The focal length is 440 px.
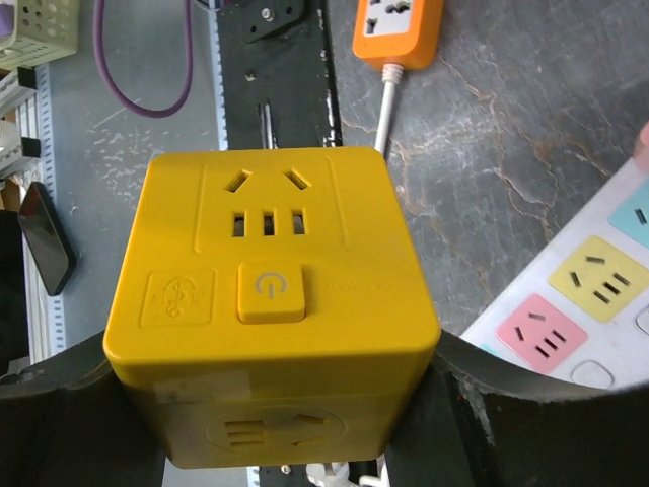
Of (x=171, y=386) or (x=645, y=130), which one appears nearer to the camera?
(x=171, y=386)

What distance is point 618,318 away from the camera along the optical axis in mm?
236

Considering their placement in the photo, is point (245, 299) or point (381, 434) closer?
point (245, 299)

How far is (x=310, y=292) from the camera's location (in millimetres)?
81

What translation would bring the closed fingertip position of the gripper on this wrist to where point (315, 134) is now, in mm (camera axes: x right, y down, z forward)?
(9, -108, 217)

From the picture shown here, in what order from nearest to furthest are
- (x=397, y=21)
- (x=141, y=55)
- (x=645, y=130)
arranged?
(x=645, y=130) < (x=397, y=21) < (x=141, y=55)

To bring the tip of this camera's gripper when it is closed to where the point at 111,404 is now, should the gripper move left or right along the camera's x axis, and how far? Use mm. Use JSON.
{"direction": "left", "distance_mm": 22}

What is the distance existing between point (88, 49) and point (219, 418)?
24.25 inches

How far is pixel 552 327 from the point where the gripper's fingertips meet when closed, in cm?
17.6

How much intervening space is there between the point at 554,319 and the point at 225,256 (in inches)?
8.76

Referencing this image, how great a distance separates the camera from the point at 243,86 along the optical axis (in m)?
0.400

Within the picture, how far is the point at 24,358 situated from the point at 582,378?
100.3 cm

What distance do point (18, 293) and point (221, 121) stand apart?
703mm

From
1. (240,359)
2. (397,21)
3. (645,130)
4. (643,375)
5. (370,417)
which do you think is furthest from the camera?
(397,21)

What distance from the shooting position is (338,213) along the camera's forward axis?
3.77 inches

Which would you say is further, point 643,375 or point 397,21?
point 397,21

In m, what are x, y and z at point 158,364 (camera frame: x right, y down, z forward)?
(-0.028, 0.020, 0.071)

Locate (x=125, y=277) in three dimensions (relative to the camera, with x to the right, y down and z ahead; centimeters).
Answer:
(-3.8, 0.6, 8.0)

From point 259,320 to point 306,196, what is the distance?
0.034m

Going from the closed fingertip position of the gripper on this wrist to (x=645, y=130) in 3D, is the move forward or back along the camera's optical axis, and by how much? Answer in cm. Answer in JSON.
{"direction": "forward", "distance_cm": 3.2}

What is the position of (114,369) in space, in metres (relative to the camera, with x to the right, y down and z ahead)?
(-0.037, 0.022, 0.074)

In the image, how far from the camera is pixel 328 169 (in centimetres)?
10.6

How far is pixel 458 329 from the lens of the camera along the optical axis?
1.008 ft

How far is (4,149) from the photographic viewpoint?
0.632 m

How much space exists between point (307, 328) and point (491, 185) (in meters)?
0.251

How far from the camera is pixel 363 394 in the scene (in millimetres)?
87

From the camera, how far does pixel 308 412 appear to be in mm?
91
